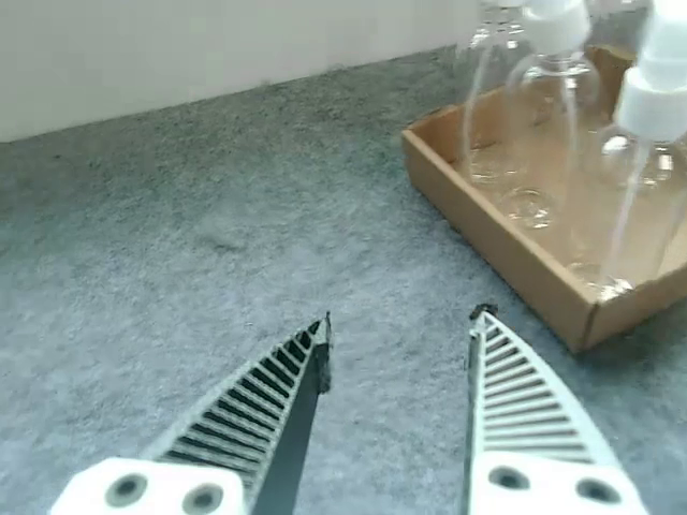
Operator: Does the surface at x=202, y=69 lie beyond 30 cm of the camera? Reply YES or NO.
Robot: YES
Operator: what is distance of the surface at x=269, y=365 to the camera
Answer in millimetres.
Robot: 111 mm, roughly.
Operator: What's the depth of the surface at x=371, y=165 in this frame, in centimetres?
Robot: 33.9 cm, roughly.
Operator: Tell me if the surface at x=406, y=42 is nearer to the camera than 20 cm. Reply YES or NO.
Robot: NO
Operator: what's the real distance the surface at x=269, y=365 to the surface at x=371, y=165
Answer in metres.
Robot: Roughly 0.248 m in a straight line.
